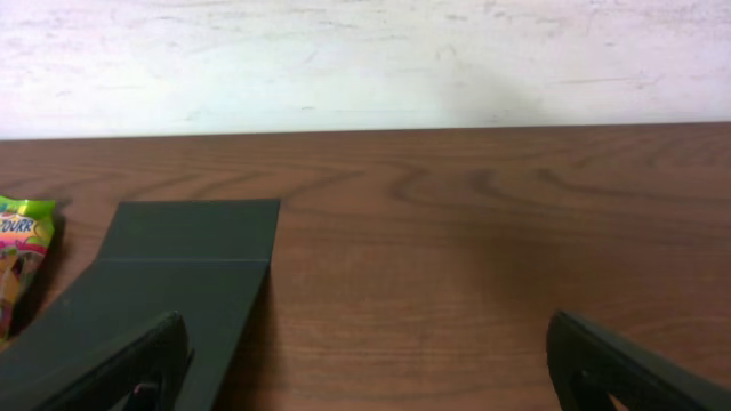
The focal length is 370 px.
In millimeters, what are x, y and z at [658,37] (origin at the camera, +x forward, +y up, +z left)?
(388, 176, -313)

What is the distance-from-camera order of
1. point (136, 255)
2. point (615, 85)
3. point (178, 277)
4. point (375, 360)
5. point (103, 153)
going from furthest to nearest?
1. point (103, 153)
2. point (615, 85)
3. point (136, 255)
4. point (178, 277)
5. point (375, 360)

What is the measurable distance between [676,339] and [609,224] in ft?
0.380

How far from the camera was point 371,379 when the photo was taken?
32.2 cm

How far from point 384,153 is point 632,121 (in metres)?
0.317

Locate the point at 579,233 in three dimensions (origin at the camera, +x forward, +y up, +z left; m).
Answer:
(0.377, -0.031, -0.222)

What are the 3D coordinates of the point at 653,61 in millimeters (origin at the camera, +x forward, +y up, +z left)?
(407, 158, -323)

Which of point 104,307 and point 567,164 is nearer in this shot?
point 104,307

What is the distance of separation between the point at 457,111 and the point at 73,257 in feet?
1.572

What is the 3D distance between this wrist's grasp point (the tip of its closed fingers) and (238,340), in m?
0.247

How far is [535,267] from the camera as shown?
14.27 inches

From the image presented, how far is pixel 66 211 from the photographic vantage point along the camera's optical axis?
44.4 cm

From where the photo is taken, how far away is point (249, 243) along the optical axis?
0.400m

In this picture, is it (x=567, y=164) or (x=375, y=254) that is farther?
(x=567, y=164)

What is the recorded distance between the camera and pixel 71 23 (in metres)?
0.405

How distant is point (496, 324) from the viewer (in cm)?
33.8

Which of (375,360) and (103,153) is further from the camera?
(103,153)

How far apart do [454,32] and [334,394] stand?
36.8 centimetres

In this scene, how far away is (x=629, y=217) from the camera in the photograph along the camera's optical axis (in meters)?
0.382

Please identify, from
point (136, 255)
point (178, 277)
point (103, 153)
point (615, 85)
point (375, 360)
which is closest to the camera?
point (375, 360)

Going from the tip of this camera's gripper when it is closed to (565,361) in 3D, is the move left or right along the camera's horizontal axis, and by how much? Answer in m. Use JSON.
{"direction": "right", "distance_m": 0.048}

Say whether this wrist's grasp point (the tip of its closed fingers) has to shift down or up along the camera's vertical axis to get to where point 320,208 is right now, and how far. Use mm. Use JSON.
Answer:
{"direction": "up", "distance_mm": 29}

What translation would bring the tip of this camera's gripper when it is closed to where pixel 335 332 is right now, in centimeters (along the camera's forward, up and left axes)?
(25.1, -8.6, 2.5)

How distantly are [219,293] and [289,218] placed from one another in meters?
0.108

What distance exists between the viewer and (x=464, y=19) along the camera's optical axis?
372mm

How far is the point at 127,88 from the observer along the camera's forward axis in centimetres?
46.0

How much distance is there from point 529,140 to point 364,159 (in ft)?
0.652
